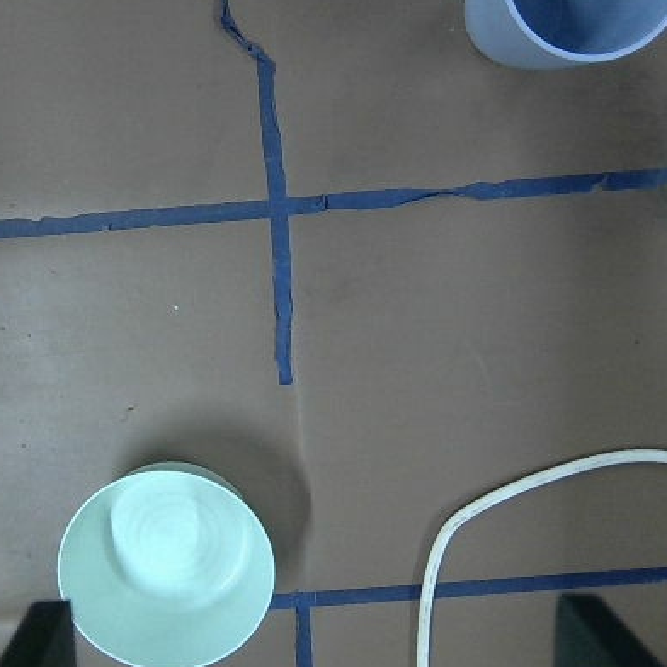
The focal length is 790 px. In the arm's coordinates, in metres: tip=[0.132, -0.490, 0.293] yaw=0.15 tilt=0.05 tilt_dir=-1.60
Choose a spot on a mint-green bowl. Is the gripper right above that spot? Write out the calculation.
Mint-green bowl: pixel (167, 565)
Where the gripper would land: (279, 359)
Offset right in the picture ~ -0.068 m
Offset up in the picture ~ -0.126 m
Picture right, in the arm's axes = (cos(yaw), sin(yaw)) = (cos(0.15), sin(0.15)) = (0.989, 0.149)
Picture up, in the arm's axes = (-sin(yaw), cos(yaw)) = (-0.149, 0.989)
Move = offset right * picture right + offset up * picture up = -0.068 * (0.989, 0.149) + (-0.126) * (-0.149, 0.989) = (-0.048, -0.135) m
New position = tip + move = (0.132, -0.490) + (-0.048, -0.135) = (0.084, -0.625) m
Distance to move = sqrt((-0.048)**2 + (-0.135)**2) = 0.143 m
Lined up (within 0.02 m)? 0.143 >= 0.02, so no
